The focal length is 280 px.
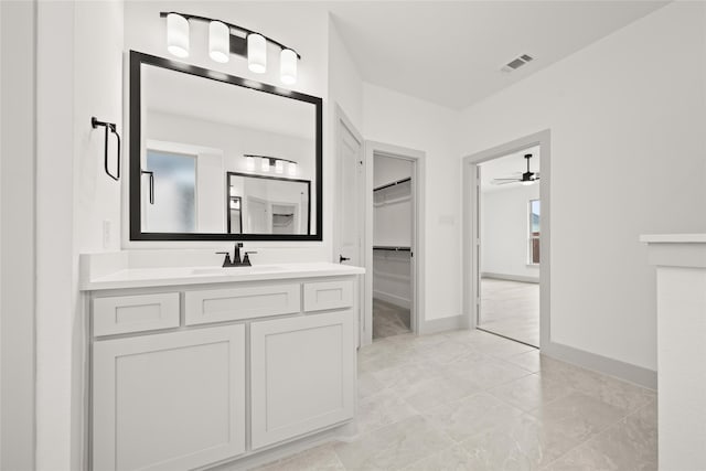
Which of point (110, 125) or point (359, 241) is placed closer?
point (110, 125)

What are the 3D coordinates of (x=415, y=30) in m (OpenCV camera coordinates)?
(0.52, -1.72, 2.32)

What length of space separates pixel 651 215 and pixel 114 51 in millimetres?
3599

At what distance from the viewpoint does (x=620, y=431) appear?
1.58 m

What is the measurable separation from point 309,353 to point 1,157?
4.43ft

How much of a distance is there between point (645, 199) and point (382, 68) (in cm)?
249

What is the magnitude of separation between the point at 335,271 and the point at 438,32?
2.24 m

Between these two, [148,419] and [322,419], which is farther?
[322,419]

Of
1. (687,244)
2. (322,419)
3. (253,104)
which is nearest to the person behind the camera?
(687,244)

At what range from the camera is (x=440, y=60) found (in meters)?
2.71

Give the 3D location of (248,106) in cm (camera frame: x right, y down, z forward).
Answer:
(-69, -85, 183)

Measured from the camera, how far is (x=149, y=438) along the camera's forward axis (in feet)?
3.66

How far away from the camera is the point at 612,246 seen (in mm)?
2283

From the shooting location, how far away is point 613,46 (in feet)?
7.56

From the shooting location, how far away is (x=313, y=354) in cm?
143

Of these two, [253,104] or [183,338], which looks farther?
[253,104]

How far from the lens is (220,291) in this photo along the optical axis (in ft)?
4.08

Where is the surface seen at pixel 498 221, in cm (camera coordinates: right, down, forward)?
(438, -43, 840)

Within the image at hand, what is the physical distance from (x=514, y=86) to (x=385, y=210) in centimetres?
261

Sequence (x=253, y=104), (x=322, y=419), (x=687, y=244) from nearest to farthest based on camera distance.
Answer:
1. (x=687, y=244)
2. (x=322, y=419)
3. (x=253, y=104)

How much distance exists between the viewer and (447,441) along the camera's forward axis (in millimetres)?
1509

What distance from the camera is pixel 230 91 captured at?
178 centimetres

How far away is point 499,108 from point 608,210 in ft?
5.28
